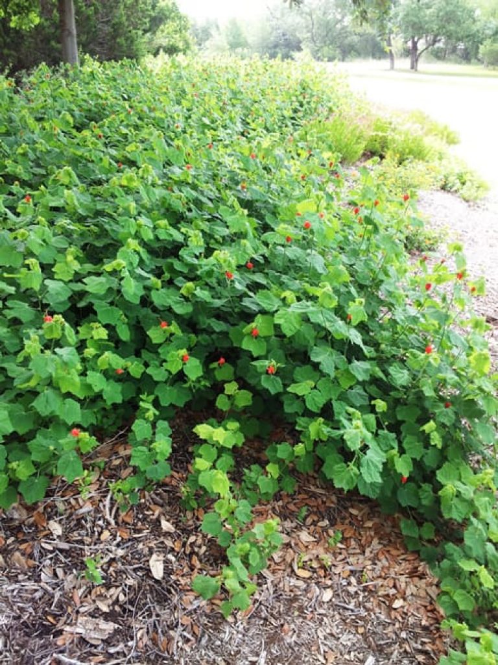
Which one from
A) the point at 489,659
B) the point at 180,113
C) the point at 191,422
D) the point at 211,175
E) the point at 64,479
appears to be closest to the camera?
the point at 489,659

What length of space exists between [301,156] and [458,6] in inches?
1830

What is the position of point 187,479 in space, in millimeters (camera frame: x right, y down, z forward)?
(-267, 631, 2203)

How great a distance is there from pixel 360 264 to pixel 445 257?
7.83 feet

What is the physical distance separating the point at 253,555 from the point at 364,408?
800 mm

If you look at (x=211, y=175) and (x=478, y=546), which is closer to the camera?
(x=478, y=546)

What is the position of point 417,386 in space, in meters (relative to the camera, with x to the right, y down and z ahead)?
(0.76, 0.24, 2.31)

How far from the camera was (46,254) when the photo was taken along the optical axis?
2.21 metres

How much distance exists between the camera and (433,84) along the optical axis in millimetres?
24641

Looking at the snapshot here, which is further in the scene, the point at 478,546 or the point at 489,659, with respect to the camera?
the point at 478,546

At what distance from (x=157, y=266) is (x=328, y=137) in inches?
179

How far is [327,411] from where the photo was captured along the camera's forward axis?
238cm

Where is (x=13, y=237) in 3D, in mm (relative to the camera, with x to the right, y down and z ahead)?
(-1004, -407, 2188)

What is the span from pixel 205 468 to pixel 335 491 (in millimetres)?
761

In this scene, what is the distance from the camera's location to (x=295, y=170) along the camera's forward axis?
141 inches

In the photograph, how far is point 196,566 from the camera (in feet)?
6.37

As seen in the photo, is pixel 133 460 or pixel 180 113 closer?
pixel 133 460

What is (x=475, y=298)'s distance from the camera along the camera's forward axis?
4098 mm

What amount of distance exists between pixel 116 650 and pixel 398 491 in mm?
1214

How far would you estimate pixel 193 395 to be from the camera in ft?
7.91

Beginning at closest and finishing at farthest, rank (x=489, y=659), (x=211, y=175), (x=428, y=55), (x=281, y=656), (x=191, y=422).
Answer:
1. (x=489, y=659)
2. (x=281, y=656)
3. (x=191, y=422)
4. (x=211, y=175)
5. (x=428, y=55)

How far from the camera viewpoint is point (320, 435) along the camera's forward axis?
6.82 feet

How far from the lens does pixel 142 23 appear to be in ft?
34.6
